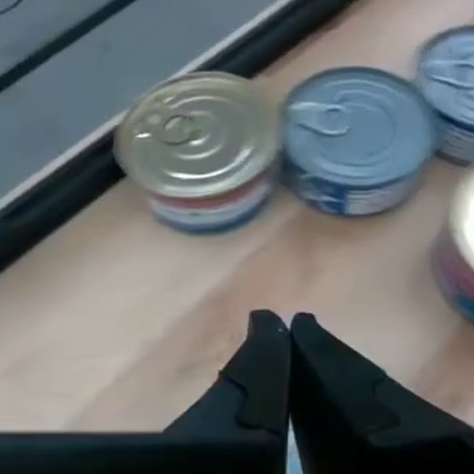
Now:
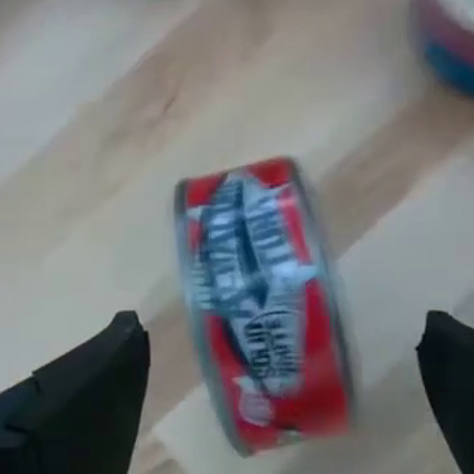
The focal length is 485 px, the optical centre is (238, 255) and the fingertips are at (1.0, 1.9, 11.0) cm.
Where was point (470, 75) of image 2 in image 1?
out of view
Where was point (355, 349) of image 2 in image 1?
out of view
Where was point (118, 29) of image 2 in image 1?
[178, 269]
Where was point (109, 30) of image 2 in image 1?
[171, 270]
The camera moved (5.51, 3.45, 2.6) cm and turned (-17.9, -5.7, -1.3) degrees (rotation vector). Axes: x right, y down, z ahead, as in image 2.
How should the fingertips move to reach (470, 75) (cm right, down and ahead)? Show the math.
Same point in image 1: out of view, so can't triangulate
Depth ≈ 17.7 cm
Right of the camera = (x - centre x) · depth / focal length = (470 - 238) · 17.7 / 485 = 8.5 cm
Down from the camera = (y - centre y) · depth / focal length = (75 - 255) · 17.7 / 485 = -6.6 cm
Offset = (right, down, depth) - fingertips = (8.5, -6.6, 17.7) - (1.0, 1.9, 11.0) = (7.5, -8.5, 6.7) cm
Would closing now pinch that exact spot? no
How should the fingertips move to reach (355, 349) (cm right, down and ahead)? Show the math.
Same point in image 1: out of view, so can't triangulate
Depth ≈ 18.8 cm
Right of the camera = (x - centre x) · depth / focal length = (355 - 238) · 18.8 / 485 = 4.5 cm
Down from the camera = (y - centre y) · depth / focal length = (349 - 255) · 18.8 / 485 = 3.6 cm
Offset = (right, down, depth) - fingertips = (4.5, 3.6, 18.8) - (1.0, 1.9, 11.0) = (3.5, 1.7, 7.8) cm
Would closing now pinch that exact spot? no
